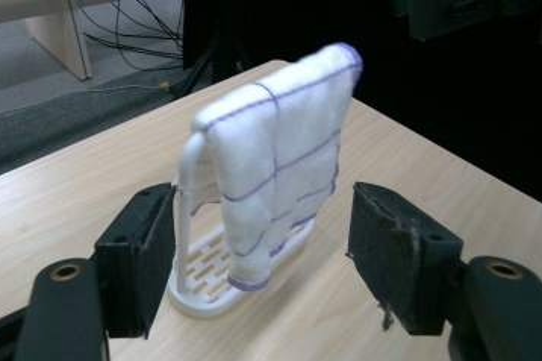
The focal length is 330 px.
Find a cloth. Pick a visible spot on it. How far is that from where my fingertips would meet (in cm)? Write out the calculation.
Where the fingertips would meet: pixel (265, 204), depth ≈ 11.4 cm
Cloth: pixel (270, 126), depth ≈ 16.7 cm
Ahead = object depth - fingertip depth = 16.7 - 11.4 = 5.3 cm
Right of the fingertips ≈ 0.7 cm
Down from the fingertips ≈ -3.6 cm
Distance = √(ahead² + right² + down²) = √(5.3² + 0.7² + (-3.6)²) = 6.4 cm
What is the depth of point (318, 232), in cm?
35.8
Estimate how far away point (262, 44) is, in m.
1.35
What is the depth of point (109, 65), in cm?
167.8
